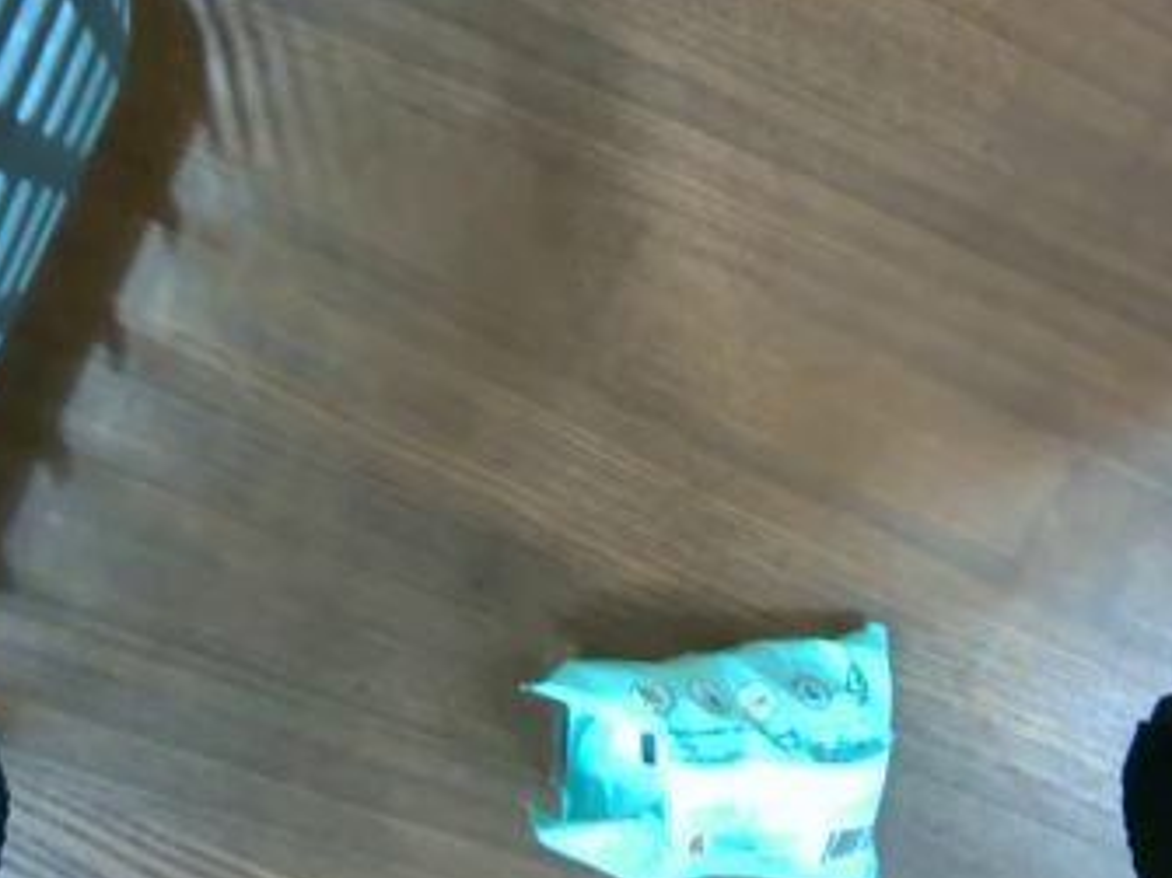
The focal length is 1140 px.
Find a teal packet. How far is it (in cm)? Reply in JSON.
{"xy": [715, 757], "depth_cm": 31.5}
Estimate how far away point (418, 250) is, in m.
0.33
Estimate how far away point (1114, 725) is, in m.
0.38
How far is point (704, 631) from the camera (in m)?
0.35
